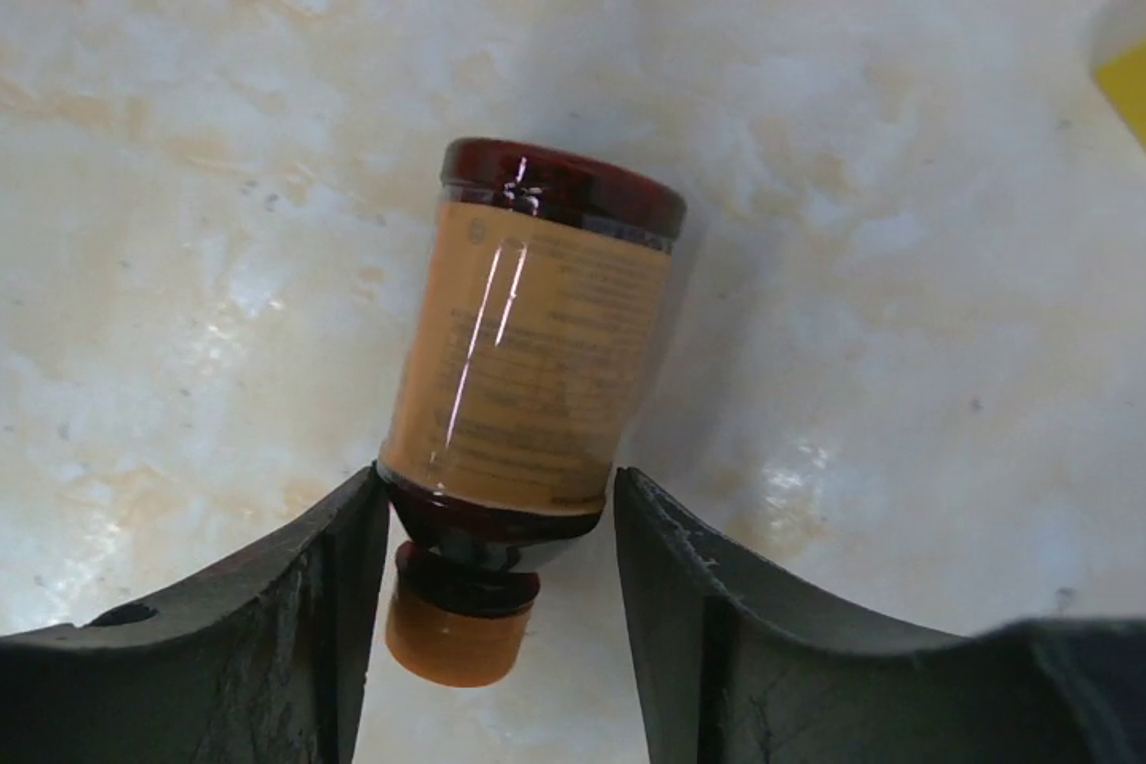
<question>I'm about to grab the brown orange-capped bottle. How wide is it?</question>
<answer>42 millimeters.</answer>
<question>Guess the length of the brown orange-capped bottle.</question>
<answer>99 millimeters.</answer>
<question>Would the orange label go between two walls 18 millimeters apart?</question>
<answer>Nope.</answer>
